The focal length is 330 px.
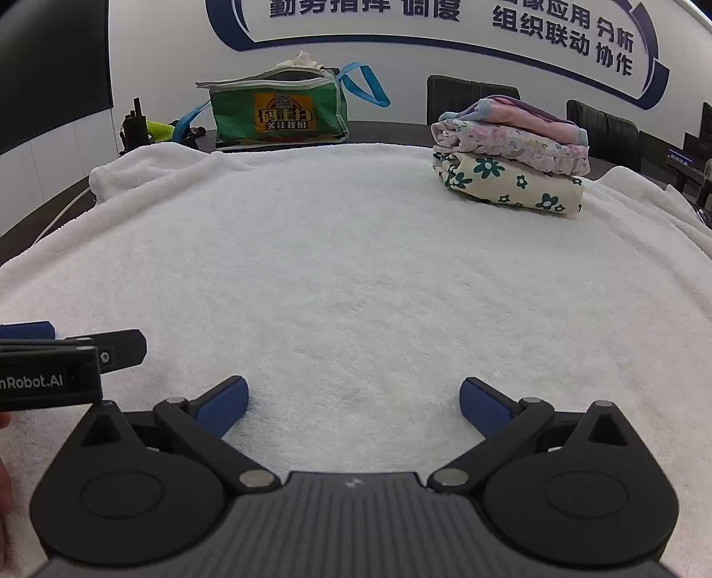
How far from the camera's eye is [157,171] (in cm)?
37.9

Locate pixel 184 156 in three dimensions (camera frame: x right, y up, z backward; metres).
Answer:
(-0.269, 0.227, -0.436)

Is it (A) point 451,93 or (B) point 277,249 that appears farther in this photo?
(A) point 451,93

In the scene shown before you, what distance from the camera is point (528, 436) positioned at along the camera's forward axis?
0.220 ft

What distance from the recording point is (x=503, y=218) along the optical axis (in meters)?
0.315

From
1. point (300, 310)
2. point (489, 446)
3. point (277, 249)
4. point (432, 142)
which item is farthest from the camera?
point (432, 142)

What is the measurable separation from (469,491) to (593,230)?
0.385m

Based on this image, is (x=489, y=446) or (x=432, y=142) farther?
(x=432, y=142)

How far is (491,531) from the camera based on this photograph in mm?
41

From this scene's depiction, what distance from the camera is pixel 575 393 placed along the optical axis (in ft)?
0.482

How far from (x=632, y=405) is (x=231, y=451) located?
0.203 meters

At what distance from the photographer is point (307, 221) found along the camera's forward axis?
0.981 ft

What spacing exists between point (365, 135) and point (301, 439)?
66.1 centimetres

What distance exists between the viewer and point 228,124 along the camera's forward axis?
0.573 meters

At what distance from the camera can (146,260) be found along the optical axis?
249mm

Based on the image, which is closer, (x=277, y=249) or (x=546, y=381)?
(x=546, y=381)

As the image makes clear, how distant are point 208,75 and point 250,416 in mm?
2886

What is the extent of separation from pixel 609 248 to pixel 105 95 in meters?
2.829

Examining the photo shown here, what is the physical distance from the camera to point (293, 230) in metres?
0.284

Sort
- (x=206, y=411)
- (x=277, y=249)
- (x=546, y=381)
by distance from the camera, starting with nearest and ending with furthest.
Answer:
(x=206, y=411), (x=546, y=381), (x=277, y=249)

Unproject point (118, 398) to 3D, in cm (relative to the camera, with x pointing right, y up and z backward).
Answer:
(-12.8, -5.2, -14.0)

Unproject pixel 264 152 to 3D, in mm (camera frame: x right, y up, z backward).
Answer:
(-144, 236, -474)

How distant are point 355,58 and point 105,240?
2.415 metres
